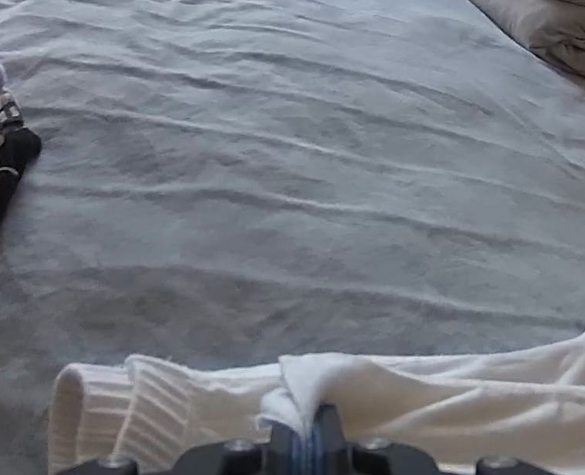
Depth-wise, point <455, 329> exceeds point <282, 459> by 15.0 cm.
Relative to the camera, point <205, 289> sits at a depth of 22.6 cm.
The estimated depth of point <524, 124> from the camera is 48.6 cm.
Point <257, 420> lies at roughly 16.4 cm from the camera.
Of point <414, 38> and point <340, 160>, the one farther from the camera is point <414, 38>.
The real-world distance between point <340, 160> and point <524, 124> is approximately 24.1 cm.
